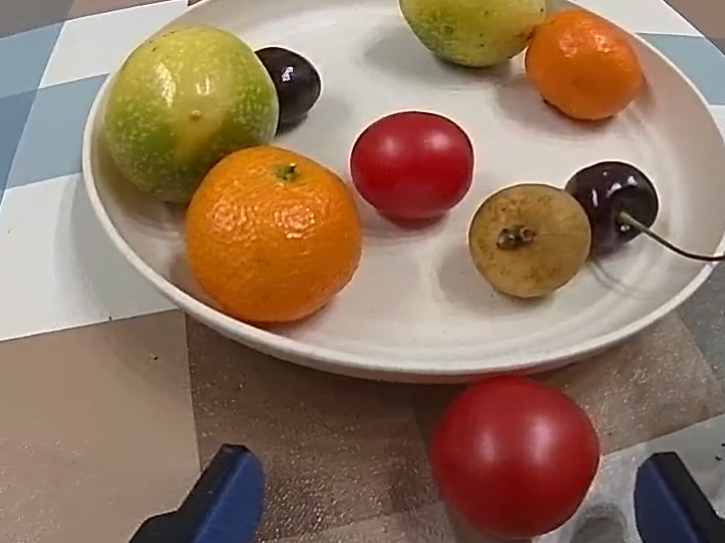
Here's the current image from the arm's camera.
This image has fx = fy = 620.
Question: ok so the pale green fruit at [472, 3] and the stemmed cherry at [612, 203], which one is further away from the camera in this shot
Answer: pale green fruit

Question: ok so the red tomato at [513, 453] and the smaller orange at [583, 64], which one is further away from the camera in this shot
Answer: smaller orange

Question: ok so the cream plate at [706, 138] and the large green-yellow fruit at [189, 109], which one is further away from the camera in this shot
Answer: cream plate

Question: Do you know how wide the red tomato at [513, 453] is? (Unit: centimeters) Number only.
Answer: 4

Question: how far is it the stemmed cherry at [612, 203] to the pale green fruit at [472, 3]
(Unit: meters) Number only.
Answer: 0.11

